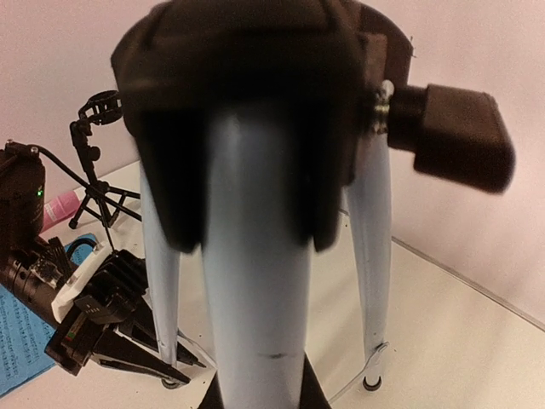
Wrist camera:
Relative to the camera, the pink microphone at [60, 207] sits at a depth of 18.6in.
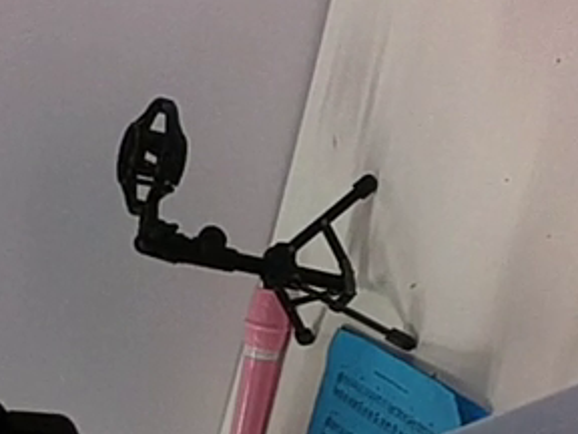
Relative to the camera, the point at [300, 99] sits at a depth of 31.0in.
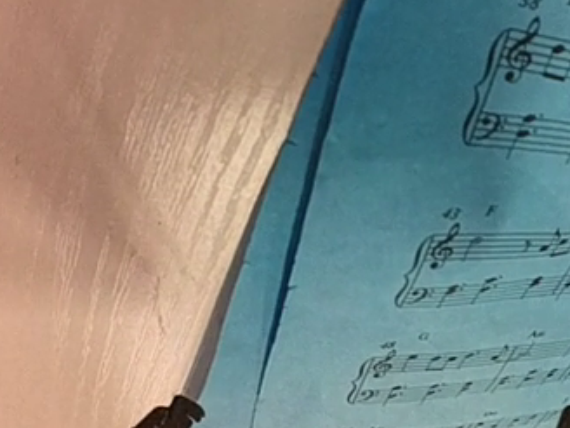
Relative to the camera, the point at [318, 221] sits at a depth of 4.2in.
